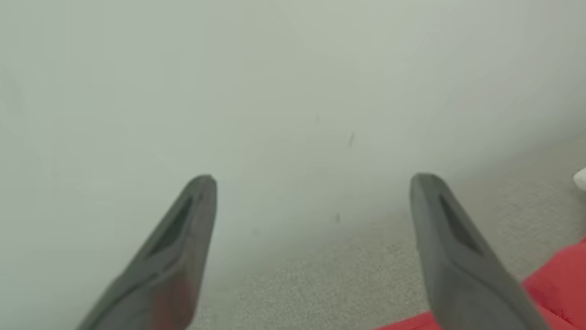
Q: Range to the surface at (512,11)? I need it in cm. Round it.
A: 52
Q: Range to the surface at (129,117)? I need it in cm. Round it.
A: 42
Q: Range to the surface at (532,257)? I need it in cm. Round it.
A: 31
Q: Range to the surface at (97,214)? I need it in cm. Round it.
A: 44
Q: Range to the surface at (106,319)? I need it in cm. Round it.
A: 7
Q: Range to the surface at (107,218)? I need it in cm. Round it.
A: 44
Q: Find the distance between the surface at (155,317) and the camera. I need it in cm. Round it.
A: 8
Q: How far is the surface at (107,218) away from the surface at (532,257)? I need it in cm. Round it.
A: 35
